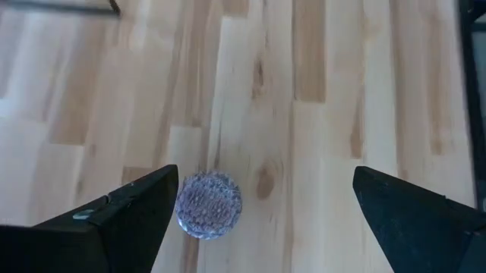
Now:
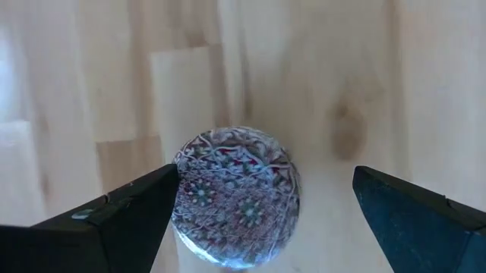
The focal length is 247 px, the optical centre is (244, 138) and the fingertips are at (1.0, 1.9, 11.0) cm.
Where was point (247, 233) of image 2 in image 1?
[216, 220]
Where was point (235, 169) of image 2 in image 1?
[215, 189]
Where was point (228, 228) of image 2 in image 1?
[207, 217]
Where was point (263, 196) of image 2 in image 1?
[227, 203]
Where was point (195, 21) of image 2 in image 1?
[199, 113]
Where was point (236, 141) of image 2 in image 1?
[218, 176]
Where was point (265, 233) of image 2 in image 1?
[224, 220]
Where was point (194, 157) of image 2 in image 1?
[196, 181]
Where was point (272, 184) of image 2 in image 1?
[231, 198]
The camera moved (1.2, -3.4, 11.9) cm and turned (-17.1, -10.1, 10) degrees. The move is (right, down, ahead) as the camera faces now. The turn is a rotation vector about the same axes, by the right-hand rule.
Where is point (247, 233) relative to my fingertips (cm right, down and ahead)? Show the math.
In image 1: (216, 220)
Lens distortion: small
With the camera's turn undone = (216, 220) rotated by (17.1, 10.1, -10) degrees = (268, 143)
Shift in y = 143 − 233 = -90 px
Pixels from centre = 143 − 138 = 5 px
Depth = (focal length × move down − pixels from centre × move ahead) ÷ shift = (247 × (-3.4) − 5 × 11.9) ÷ (-90) = (-839.8 − 59.5) ÷ (-90) = -899.3 ÷ (-90) = 10.0 cm
Right of the camera = (x − centre x) × depth ÷ focal length = (247 − 244) × 10.0 ÷ 247 = 0.1 cm
Down from the camera = (y − centre y) × depth ÷ focal length = (233 − 138) × 10.0 ÷ 247 = 3.8 cm
From the fingertips = (right, down, depth) − fingertips = (0.1, 3.8, 10.0) − (1.0, 1.9, 11.0) = (-0.9, 1.9, -1.0) cm
Between the fingers? maybe
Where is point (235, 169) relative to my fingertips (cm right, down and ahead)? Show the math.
In image 1: (215, 189)
Lens distortion: small
With the camera's turn undone = (215, 189) rotated by (17.1, 10.1, -10) degrees = (262, 115)
Shift in y = 115 − 169 = -54 px
Pixels from centre = 115 − 138 = -23 px
Depth = (focal length × move down − pixels from centre × move ahead) ÷ shift = (247 × (-3.4) − (-23) × 11.9) ÷ (-54) = (-839.8 − (-273.7)) ÷ (-54) = -566.1 ÷ (-54) = 10.5 cm
Right of the camera = (x − centre x) × depth ÷ focal length = (235 − 244) × 10.5 ÷ 247 = -0.4 cm
Down from the camera = (y − centre y) × depth ÷ focal length = (169 − 138) × 10.5 ÷ 247 = 1.3 cm
From the fingertips = (right, down, depth) − fingertips = (-0.4, 1.3, 10.5) − (1.0, 1.9, 11.0) = (-1.4, -0.6, -0.5) cm
Between the fingers? yes
